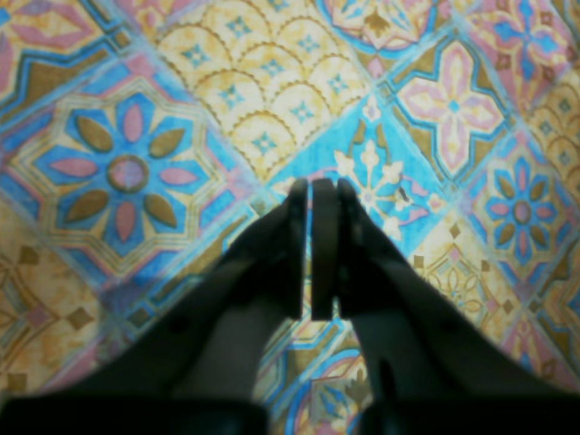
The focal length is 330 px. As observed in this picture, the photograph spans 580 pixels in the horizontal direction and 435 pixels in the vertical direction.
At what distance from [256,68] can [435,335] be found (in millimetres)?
165

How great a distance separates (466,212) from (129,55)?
21.0 centimetres

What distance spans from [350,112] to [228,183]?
3.25 inches

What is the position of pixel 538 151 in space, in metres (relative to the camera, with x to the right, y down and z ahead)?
(0.182, -0.049, 0.224)

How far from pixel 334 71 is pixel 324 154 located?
50 millimetres

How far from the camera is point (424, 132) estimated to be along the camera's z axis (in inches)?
7.96

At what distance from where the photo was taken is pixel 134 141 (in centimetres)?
16.3

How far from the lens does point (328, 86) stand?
18.9cm

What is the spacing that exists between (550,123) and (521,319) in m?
0.147

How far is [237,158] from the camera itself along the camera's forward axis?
0.174 meters

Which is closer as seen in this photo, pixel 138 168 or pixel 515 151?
pixel 138 168

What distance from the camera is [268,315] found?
0.091 metres

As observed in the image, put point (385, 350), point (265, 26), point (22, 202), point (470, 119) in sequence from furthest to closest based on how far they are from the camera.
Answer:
1. point (470, 119)
2. point (265, 26)
3. point (22, 202)
4. point (385, 350)

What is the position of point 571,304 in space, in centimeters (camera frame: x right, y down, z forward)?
(21.0, 6.5, 22.3)

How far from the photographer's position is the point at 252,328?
3.26 inches

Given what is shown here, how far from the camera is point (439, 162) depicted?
204mm

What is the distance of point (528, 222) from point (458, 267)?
7.0cm

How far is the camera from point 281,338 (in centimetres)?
17.2

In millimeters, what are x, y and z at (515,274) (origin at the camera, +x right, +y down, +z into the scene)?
(156, 40, 212)

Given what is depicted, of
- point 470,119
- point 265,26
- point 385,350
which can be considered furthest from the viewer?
point 470,119

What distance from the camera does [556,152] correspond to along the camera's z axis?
22.8cm

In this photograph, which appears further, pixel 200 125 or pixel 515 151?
pixel 515 151

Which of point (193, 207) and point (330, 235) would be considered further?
point (193, 207)
